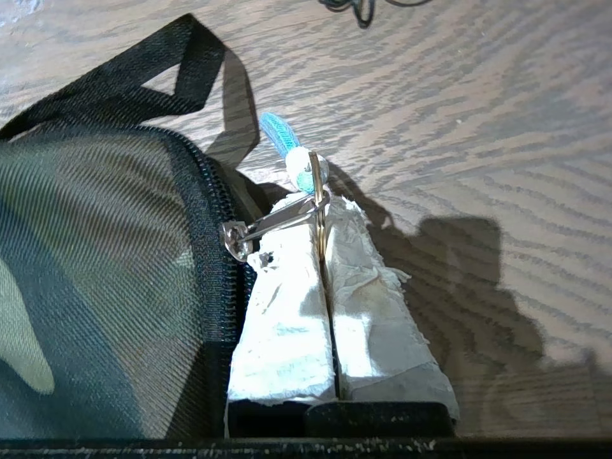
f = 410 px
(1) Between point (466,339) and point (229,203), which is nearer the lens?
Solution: point (229,203)
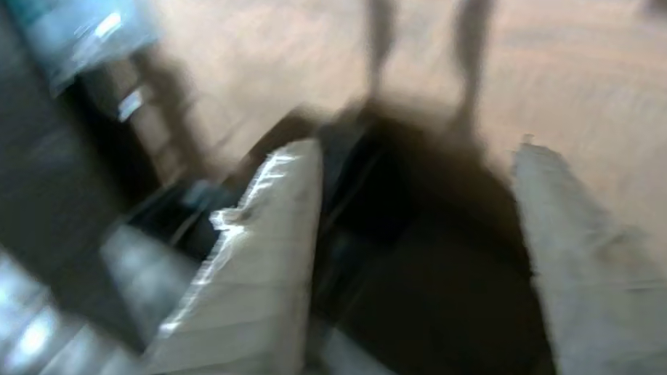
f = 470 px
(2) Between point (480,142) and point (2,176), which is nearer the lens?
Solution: point (480,142)
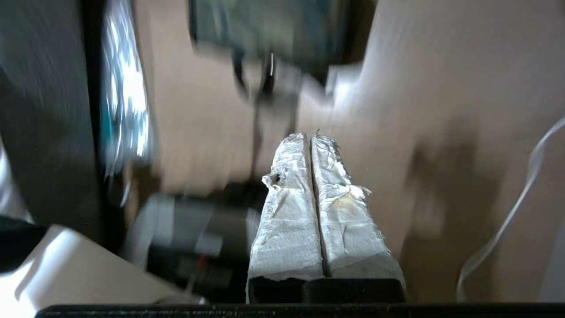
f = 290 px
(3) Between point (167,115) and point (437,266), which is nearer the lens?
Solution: point (437,266)
